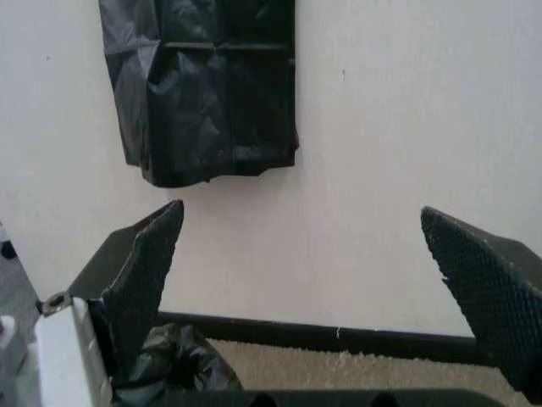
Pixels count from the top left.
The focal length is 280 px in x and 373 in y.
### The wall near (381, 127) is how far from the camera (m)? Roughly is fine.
Seen from the camera, the wall near (381, 127) lies at a depth of 0.42 m.

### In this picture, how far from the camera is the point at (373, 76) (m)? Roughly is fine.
From the lens, the point at (373, 76) is about 0.40 m away.

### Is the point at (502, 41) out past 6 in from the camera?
yes

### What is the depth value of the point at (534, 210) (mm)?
The camera sees the point at (534, 210) at a depth of 429 mm.

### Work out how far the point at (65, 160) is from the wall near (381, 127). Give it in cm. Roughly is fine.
The wall near (381, 127) lies at a distance from the point at (65, 160) of about 60 cm.

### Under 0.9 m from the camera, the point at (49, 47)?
yes

